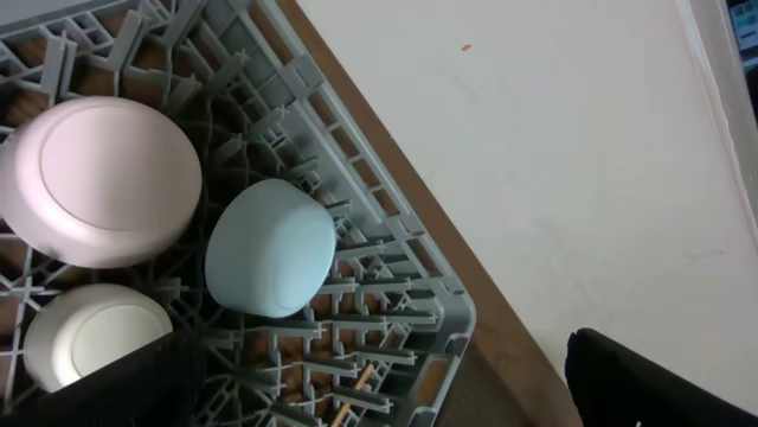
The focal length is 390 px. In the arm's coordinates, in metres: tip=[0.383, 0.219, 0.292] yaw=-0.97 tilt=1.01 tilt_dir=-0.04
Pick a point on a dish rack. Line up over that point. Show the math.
Dish rack: pixel (209, 59)
Going straight down, the gripper lands at: (122, 332)
Gap right in the picture ≈ 0.029 m
Gap up in the picture ≈ 0.262 m
Picture right, in the arm's axes = (cos(yaw), sin(yaw)) = (cos(-0.97), sin(-0.97)) = (0.565, -0.825)
Picture up, in the arm's axes = (-sin(yaw), cos(yaw)) = (0.825, 0.565)
Move = gap right · picture right + gap up · picture up = 0.029 · (0.565, -0.825) + 0.262 · (0.825, 0.565) = (0.233, 0.124) m
Goal = tip + move = (0.383, 0.219) + (0.233, 0.124) = (0.616, 0.343) m
Length of the move = √(0.233² + 0.124²) = 0.264 m
Lined up before moving (within 0.02 m)? 0.264 ≥ 0.02, so no
